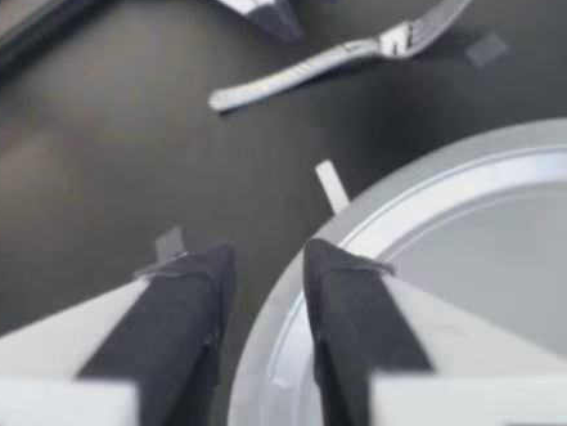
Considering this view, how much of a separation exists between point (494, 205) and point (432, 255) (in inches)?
1.45

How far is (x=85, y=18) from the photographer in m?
0.735

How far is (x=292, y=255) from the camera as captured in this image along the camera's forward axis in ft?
1.441

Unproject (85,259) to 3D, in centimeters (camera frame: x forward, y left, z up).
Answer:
(53.0, 12.9, -3.0)

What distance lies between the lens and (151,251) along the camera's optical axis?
500mm

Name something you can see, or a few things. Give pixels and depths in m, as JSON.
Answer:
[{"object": "plate", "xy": [507, 264], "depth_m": 0.369}, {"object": "fork", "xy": [338, 61], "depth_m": 0.510}]

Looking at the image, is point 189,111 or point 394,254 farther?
point 189,111

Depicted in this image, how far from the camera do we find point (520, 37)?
45.0 cm

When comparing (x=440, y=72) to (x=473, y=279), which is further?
(x=440, y=72)

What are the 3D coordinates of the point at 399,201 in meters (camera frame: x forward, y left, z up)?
(0.415, -0.058, 0.006)

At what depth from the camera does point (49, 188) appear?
0.602m

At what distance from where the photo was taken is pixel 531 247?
1.209 feet

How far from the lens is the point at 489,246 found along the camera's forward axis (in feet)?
1.245

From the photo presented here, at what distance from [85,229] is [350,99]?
19.8 cm

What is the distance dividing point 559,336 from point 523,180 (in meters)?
0.084

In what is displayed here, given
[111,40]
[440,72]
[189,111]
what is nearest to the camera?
[440,72]

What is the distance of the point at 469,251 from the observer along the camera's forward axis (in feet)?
1.259

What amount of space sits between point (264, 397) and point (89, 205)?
237 millimetres
